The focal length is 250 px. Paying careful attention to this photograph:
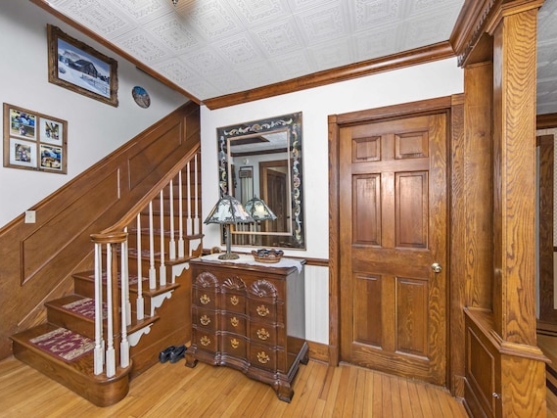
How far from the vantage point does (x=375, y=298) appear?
6.68 feet

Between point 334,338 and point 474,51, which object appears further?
point 334,338

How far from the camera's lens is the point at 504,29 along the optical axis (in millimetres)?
1274

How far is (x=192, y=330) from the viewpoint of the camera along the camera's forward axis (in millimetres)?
2059

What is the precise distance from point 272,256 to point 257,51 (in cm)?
154

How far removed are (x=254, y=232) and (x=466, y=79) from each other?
1996 millimetres

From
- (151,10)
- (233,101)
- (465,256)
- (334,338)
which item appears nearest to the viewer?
(151,10)

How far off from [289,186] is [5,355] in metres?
2.82

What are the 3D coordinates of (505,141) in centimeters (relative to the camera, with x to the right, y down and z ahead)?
(113, -34, 129)

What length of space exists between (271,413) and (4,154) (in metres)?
2.98

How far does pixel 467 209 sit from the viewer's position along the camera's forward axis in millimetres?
1715

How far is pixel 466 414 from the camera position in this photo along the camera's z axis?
1609 mm

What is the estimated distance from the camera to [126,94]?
3159 millimetres

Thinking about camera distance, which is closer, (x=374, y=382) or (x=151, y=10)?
(x=151, y=10)

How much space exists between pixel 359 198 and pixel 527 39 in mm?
1223

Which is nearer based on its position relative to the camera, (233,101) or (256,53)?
(256,53)

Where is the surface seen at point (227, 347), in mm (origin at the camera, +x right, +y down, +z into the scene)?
(-410, 1097, 1966)

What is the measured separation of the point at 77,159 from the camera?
2621mm

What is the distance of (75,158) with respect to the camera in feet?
8.54

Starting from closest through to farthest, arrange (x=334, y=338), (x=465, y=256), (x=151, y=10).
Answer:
(x=151, y=10) < (x=465, y=256) < (x=334, y=338)

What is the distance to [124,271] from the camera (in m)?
1.74

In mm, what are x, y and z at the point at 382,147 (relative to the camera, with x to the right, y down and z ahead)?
(811, -487, 1996)

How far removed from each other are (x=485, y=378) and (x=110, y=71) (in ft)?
14.4
